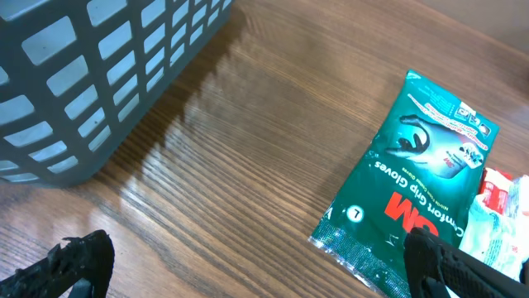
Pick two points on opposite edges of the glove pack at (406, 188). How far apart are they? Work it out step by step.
Real size ≈ 12.5 cm
Edge pixels: (359, 160), (466, 223)
Apparent size = √((466 − 359)² + (223 − 160)²) = 124 px
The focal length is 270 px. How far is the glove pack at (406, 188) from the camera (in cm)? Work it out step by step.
Distance = focal length × real size ÷ apparent size = 270 × 12.5 ÷ 124 = 27.2 cm
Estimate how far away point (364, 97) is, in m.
0.36
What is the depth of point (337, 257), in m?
0.23
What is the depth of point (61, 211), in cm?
21.1
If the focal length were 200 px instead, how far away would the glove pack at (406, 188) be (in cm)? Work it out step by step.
Distance = focal length × real size ÷ apparent size = 200 × 12.5 ÷ 124 = 20.2 cm
